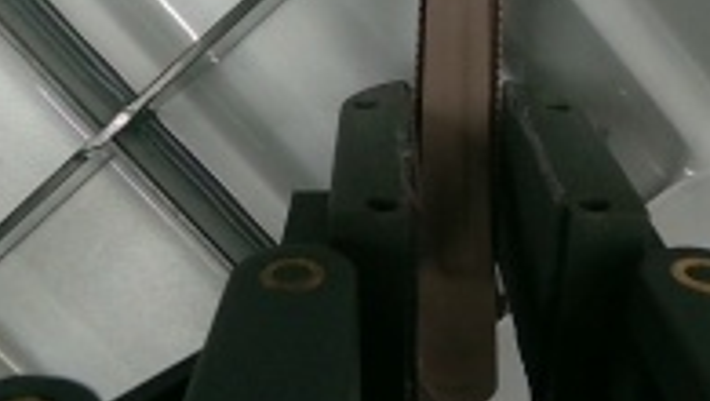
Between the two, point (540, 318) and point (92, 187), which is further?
point (92, 187)

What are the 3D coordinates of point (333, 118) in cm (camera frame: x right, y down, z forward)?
(-0.3, -1.2, 11.7)

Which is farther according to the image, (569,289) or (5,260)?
(5,260)

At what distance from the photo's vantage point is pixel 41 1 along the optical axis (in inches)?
4.46

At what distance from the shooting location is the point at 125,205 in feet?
0.403

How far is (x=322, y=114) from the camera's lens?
11.7 cm

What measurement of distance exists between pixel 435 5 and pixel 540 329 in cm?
3.7

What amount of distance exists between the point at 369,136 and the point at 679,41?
0.054 metres

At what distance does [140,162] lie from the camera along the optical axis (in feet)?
0.396

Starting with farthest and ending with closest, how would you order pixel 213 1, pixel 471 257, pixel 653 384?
pixel 213 1
pixel 471 257
pixel 653 384

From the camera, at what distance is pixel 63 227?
124 mm

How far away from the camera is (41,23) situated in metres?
0.114

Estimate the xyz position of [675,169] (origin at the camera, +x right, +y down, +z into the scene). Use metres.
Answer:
(0.049, -0.005, 0.119)

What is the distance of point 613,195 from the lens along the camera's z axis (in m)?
0.076

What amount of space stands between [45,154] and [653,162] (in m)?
0.092

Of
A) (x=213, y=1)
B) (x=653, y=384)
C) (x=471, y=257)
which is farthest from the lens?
(x=213, y=1)

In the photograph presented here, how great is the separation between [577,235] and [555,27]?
0.163 feet

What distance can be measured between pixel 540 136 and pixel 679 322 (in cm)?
2.7

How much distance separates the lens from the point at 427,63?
0.290 ft

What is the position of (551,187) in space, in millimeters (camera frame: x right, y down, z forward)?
(19, -1, 76)

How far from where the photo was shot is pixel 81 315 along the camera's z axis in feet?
0.424

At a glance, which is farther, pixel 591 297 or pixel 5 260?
pixel 5 260

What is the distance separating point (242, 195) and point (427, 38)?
4.6 cm
